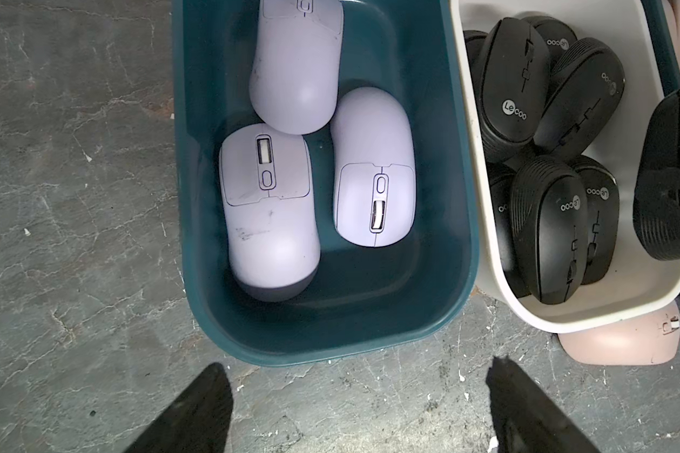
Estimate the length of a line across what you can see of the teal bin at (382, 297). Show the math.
Real size ≈ 16.5 cm
Opposite edges: (175, 142), (464, 125)
Apparent size = √((464 − 175)² + (142 − 125)²) = 289 px
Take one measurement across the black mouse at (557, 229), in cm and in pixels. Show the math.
Real size ≈ 5.1 cm
Opposite edges: (512, 230), (586, 229)
Apparent size = √((586 − 512)² + (230 − 229)²) = 74 px
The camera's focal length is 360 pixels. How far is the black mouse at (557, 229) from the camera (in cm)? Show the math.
Depth = focal length × real size / apparent size = 360 × 5.1 / 74 = 24.8 cm
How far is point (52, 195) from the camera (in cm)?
23.0
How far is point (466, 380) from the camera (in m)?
0.273
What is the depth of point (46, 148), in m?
0.233
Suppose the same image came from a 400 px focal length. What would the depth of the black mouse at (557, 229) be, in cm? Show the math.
Depth = focal length × real size / apparent size = 400 × 5.1 / 74 = 27.6 cm
